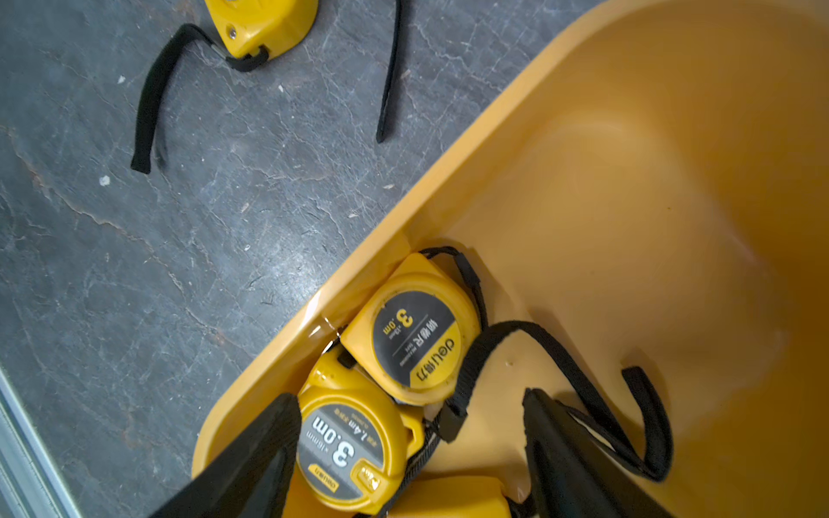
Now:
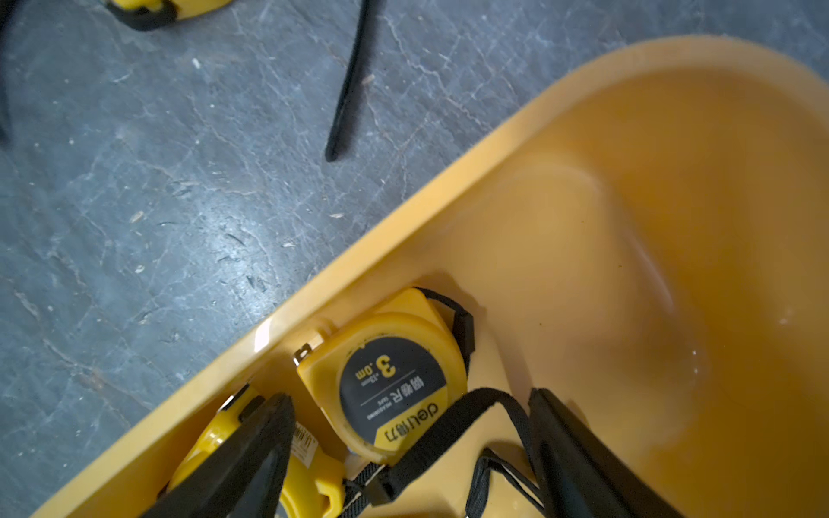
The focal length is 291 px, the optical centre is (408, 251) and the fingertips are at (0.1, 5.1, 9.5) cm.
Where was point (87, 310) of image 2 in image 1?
[213, 283]
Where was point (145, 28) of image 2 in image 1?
[248, 69]
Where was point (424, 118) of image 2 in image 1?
[453, 95]
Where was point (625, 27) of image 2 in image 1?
out of view
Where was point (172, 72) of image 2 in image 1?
[265, 98]
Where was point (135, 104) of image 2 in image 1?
[242, 126]
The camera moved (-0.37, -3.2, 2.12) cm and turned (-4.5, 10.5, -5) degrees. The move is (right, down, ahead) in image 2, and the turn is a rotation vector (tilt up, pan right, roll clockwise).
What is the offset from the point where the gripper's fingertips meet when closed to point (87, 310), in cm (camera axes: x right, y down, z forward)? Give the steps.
Match in image 1: (213, 283)
Lens distortion: small
With the camera's turn undone = (213, 283) rotated by (4.5, -10.5, 5) degrees = (123, 241)
Disparity in y = 241 - 310 = -69 px
Pixels from centre = 241 - 251 = -10 px
Depth = (focal length * move down - pixels from centre * move ahead) / disparity = (291 * (-3.2) - (-10) * 2.12) / (-69) = (-931.2 - (-21.2)) / (-69) = -910 / (-69) = 13.2 cm
Right of the camera: about -14.6 cm
Down from the camera: about 2.5 cm
Offset = (right, down, depth) - fingertips = (-14.6, 2.5, 13.2) - (0.1, 5.1, 9.5) = (-14.7, -2.6, 3.7) cm
Would the fingertips close on that exact spot? no
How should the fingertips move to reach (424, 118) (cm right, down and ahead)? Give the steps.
Match in image 1: (453, 95)
Lens distortion: small, but non-square pixels can throw off triangulation
Estimated depth: about 12.3 cm
Right of the camera: about 0.7 cm
Down from the camera: about -5.3 cm
Offset = (right, down, depth) - fingertips = (0.7, -5.3, 12.3) - (0.1, 5.1, 9.5) = (0.6, -10.4, 2.8) cm
Would the fingertips close on that exact spot? no
